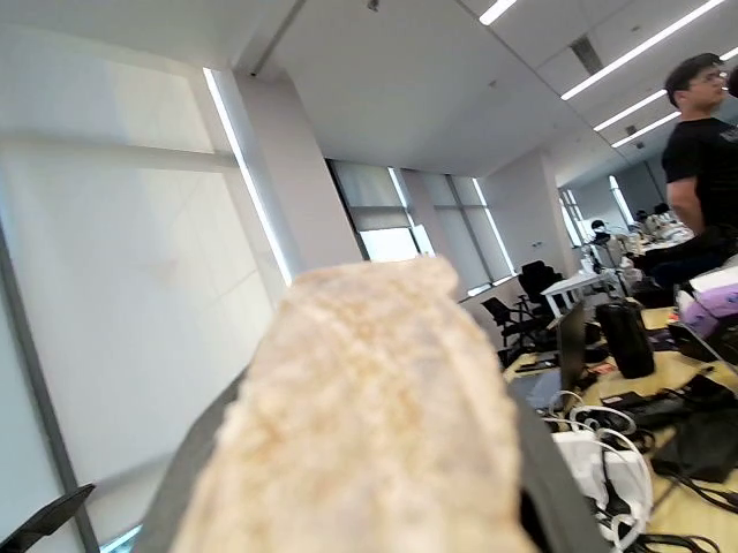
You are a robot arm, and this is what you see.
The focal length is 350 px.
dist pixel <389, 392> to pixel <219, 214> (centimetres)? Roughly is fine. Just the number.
201
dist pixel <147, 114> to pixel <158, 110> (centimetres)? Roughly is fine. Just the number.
8
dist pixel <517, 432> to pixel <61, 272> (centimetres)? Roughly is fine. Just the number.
175
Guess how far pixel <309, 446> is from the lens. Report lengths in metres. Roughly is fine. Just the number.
0.06
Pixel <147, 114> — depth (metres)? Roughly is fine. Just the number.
1.74
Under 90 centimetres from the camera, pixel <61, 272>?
No.
